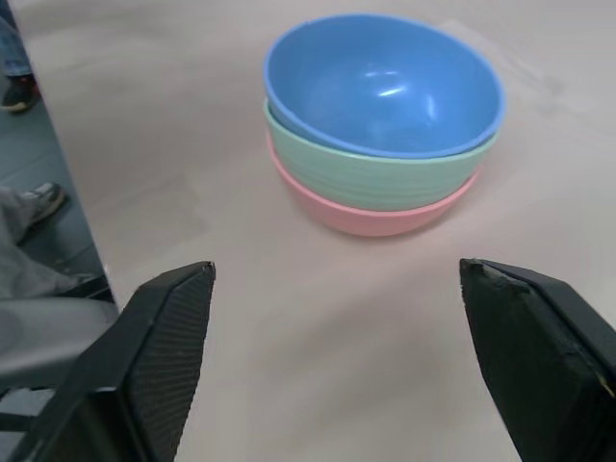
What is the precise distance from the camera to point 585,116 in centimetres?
33.2

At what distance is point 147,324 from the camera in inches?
2.55

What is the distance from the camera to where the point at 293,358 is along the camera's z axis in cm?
21.1

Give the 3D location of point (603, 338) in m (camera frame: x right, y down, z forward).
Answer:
(0.049, 0.017, 0.061)

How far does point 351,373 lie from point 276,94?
0.16 m

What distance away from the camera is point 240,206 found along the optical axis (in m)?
0.27

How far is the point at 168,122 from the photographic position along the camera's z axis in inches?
12.69

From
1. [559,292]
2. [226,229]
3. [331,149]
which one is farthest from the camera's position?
[226,229]

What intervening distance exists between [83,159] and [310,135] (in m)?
0.21

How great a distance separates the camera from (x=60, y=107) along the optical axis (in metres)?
0.33

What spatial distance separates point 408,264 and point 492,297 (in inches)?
6.55

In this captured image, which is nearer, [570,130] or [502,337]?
[502,337]

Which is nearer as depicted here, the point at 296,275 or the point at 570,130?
the point at 296,275

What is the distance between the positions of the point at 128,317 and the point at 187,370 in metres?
0.02

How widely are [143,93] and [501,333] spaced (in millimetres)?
357

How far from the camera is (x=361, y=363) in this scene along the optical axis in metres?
0.21

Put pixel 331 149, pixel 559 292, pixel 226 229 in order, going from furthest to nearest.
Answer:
1. pixel 226 229
2. pixel 331 149
3. pixel 559 292

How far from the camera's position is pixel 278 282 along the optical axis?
240 mm

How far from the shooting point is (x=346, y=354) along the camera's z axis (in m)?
0.21

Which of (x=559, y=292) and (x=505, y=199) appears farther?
(x=505, y=199)

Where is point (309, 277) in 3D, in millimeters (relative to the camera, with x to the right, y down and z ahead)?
(4, 30, 242)

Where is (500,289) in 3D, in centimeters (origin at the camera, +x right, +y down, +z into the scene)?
(4.1, 1.2, 7.9)
